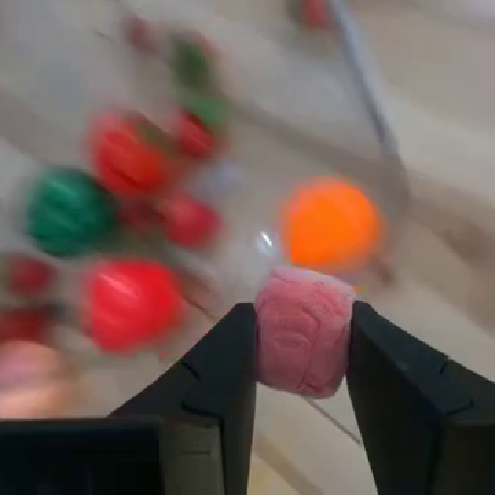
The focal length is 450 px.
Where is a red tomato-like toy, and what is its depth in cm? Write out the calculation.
Pixel: (134, 293)
Endpoints: (85, 305), (182, 305)
Span in pixels = 182 - 85 = 97 px
Physical span: about 5.4 cm
Depth = focal length * physical span / span in pixels = 450 * 5.4 / 97 = 25.1 cm
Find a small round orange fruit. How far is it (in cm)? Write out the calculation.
Pixel: (332, 220)
Endpoints: (282, 224), (382, 224)
Span in pixels = 382 - 282 = 100 px
Physical span: about 5.1 cm
Depth = focal length * physical span / span in pixels = 450 * 5.1 / 100 = 22.9 cm
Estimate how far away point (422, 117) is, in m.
0.249
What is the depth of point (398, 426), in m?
0.074
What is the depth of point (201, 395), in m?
0.063
